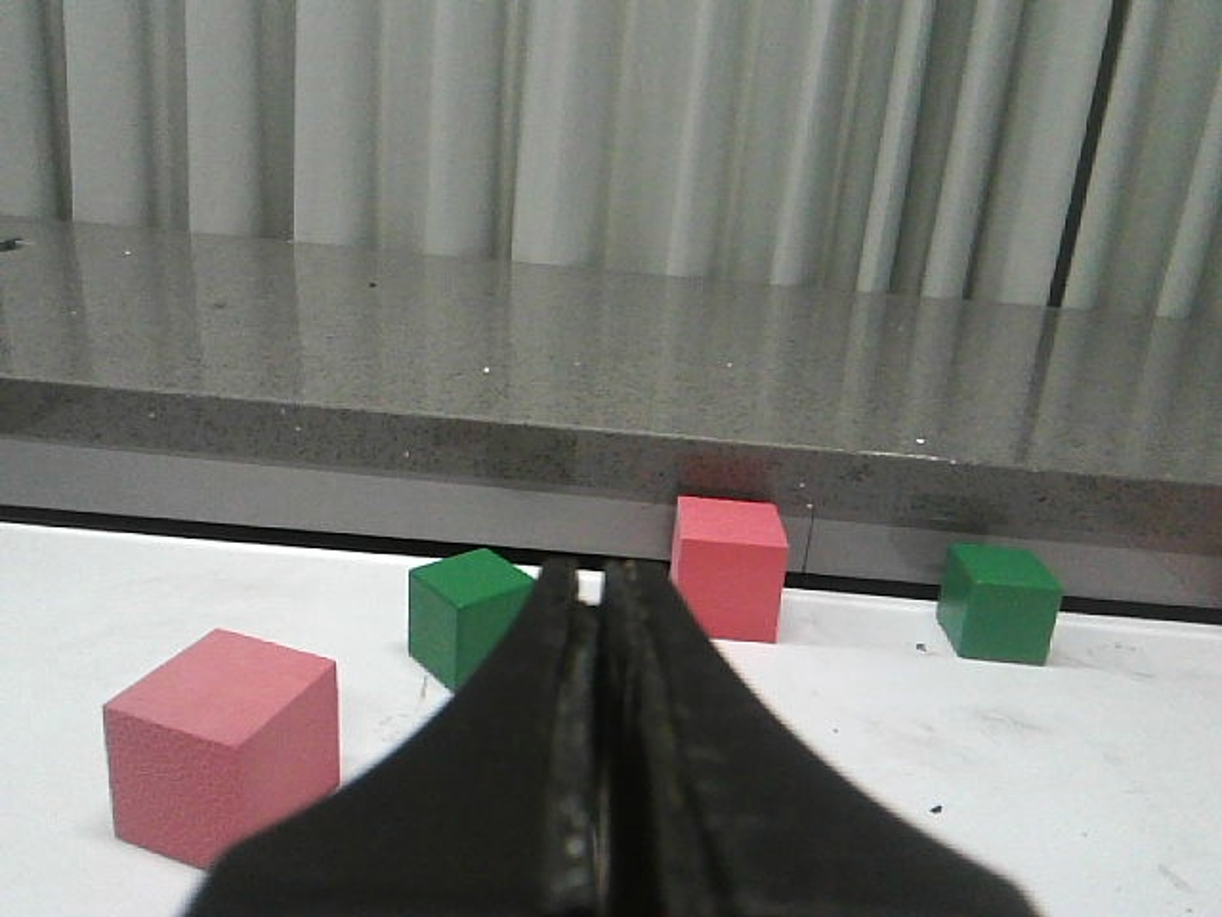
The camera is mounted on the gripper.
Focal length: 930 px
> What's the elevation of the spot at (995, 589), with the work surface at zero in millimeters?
around 43 mm
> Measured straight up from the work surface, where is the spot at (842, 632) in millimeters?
around 0 mm
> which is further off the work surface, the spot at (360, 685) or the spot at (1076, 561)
the spot at (1076, 561)
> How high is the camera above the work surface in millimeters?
around 262 mm
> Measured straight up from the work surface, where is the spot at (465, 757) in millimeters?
around 216 mm
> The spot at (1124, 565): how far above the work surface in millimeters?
around 35 mm
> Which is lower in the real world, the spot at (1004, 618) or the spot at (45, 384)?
the spot at (1004, 618)
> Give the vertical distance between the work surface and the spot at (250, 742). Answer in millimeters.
around 53 mm
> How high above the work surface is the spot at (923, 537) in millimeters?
around 42 mm
